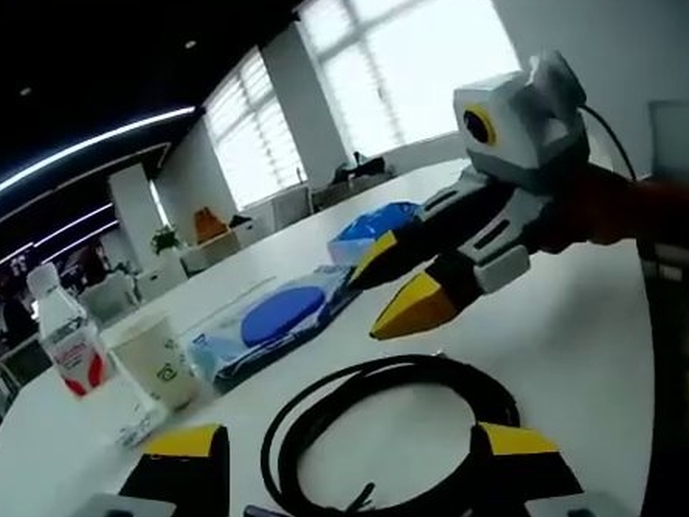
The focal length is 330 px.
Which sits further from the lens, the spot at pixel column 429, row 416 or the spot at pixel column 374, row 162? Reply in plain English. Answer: The farther one is the spot at pixel column 374, row 162.
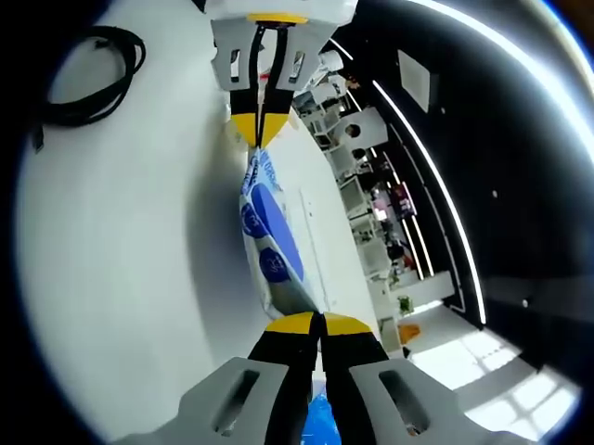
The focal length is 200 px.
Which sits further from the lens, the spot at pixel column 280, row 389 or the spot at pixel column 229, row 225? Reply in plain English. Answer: The farther one is the spot at pixel column 229, row 225.
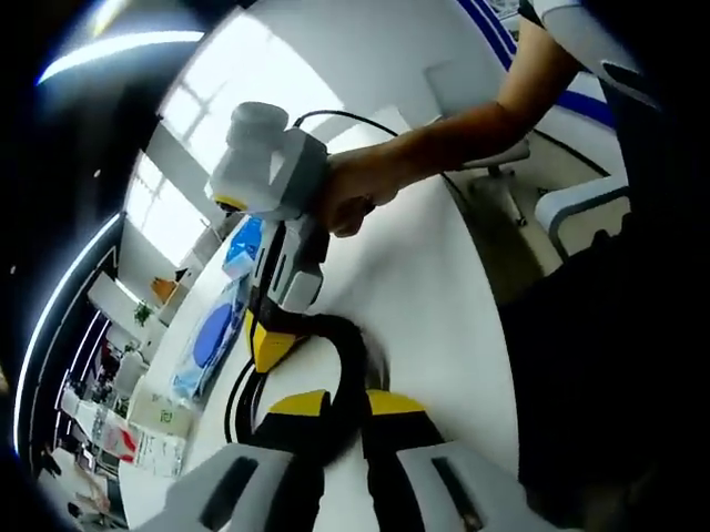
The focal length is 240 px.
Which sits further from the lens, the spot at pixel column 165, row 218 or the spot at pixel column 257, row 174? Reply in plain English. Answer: The farther one is the spot at pixel column 165, row 218.
